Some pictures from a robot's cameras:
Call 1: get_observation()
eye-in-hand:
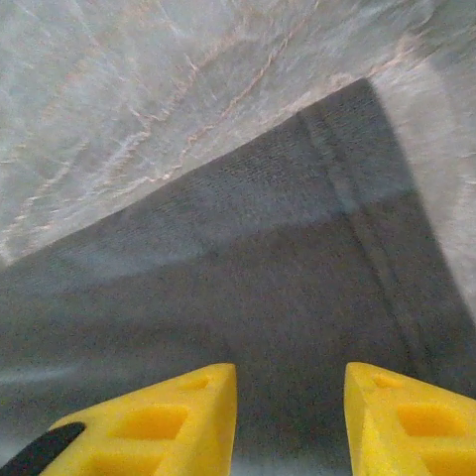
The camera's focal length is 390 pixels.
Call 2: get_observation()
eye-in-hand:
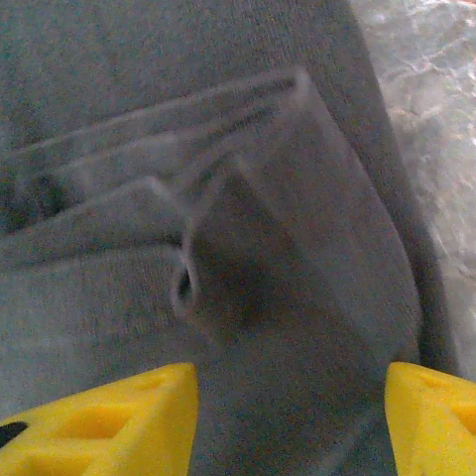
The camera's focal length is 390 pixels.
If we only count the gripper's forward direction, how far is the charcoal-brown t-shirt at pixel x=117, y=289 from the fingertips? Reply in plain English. The charcoal-brown t-shirt at pixel x=117, y=289 is 2.1 cm ahead.
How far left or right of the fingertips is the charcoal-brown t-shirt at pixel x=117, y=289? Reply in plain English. 4.8 cm to the left, roughly.
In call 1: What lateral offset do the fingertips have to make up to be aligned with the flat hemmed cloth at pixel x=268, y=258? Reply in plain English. Maybe 0.8 cm to the left.
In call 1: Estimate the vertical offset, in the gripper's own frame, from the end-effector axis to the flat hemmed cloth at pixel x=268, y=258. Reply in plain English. You need 0.5 cm up.
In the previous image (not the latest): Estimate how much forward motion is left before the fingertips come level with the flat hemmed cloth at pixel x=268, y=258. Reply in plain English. Close to 5.1 cm.
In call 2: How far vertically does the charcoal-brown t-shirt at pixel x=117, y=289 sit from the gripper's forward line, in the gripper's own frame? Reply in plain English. About 1.2 cm up.
